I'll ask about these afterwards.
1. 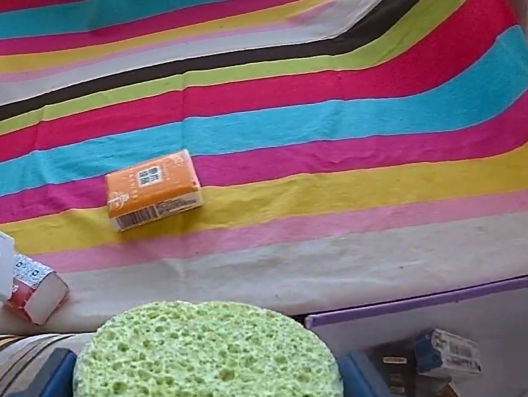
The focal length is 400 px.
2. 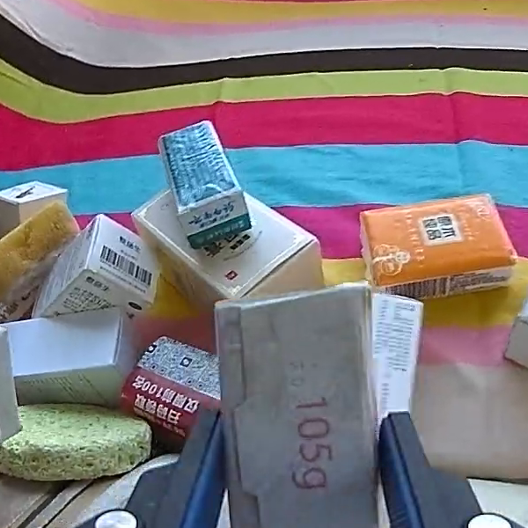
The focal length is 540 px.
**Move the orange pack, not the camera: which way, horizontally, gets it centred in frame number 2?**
left

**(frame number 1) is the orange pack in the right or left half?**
left

